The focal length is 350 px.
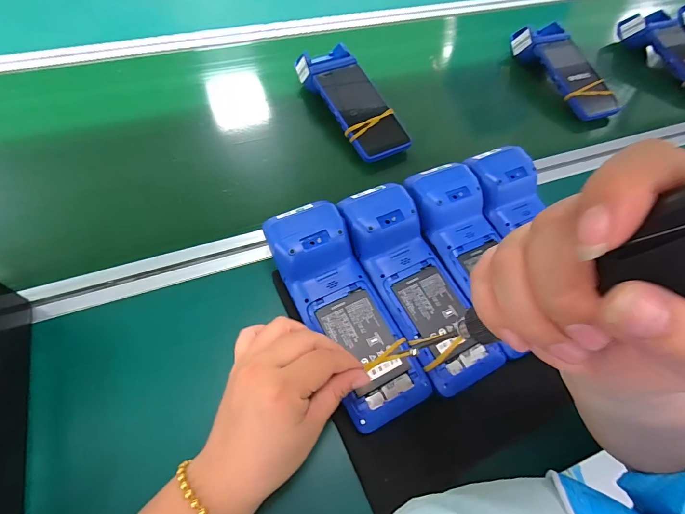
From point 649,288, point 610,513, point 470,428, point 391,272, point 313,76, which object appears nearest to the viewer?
point 649,288

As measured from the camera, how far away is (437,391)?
32.4cm

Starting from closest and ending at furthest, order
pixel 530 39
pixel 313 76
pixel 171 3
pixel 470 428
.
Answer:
1. pixel 470 428
2. pixel 313 76
3. pixel 530 39
4. pixel 171 3

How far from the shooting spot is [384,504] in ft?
0.95

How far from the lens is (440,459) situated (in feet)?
1.01

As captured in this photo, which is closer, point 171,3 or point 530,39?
point 530,39

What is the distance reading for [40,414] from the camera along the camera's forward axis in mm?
311

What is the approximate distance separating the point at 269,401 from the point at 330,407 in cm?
5.4

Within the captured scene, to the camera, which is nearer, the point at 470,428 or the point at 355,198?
the point at 470,428

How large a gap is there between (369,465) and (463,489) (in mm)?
77

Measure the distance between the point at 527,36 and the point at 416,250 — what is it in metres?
0.50

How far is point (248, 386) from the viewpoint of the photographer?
23.8 centimetres

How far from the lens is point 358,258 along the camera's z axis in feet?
1.25

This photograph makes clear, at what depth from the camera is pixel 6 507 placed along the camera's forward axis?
0.26 m

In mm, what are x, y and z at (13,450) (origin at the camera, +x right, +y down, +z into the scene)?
(-265, 155, 280)

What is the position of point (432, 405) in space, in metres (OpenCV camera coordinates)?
(0.083, 0.137, 0.322)

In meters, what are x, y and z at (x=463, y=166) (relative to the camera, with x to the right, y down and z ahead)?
(0.145, -0.109, 0.419)

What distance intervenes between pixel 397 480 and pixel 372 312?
5.72 inches

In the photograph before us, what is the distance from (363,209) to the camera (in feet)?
1.23

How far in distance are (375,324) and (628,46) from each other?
80.7cm

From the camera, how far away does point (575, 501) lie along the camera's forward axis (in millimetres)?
245

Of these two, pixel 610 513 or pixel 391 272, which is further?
pixel 391 272

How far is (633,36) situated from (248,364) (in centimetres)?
91.4
